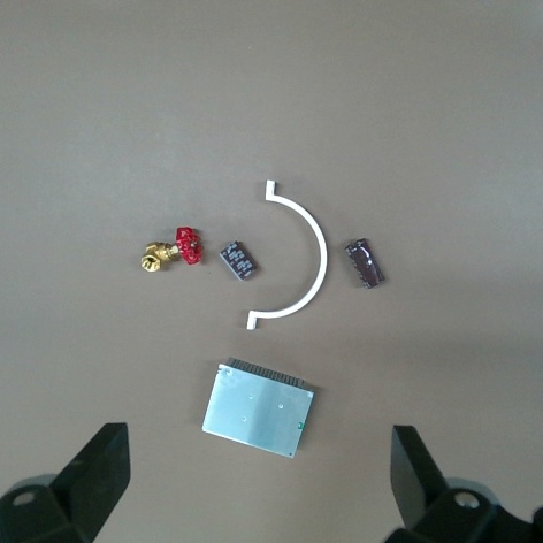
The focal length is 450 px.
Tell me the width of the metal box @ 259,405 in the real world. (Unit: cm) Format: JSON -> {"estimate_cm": 13.0}
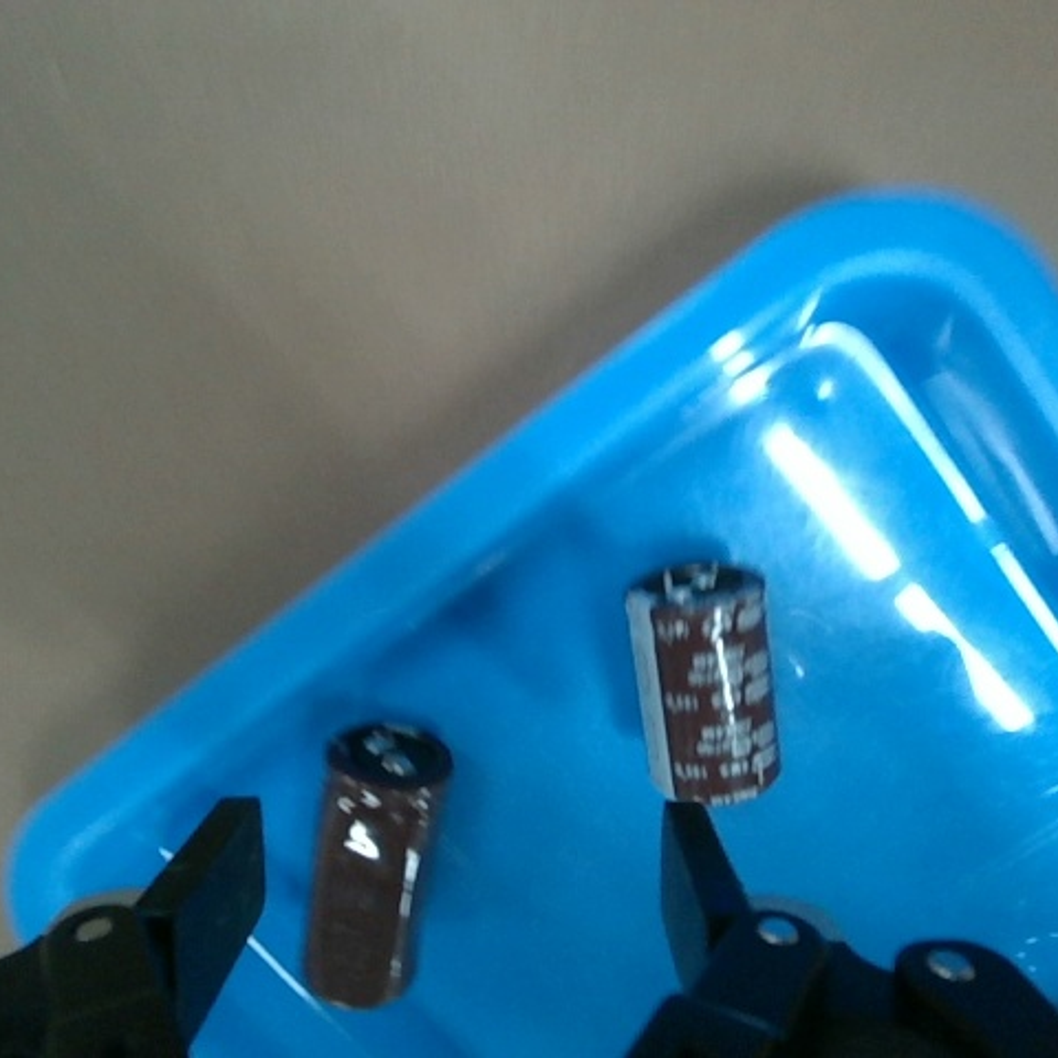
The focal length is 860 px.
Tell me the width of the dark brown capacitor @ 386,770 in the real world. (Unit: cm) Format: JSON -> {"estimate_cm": 2.5}
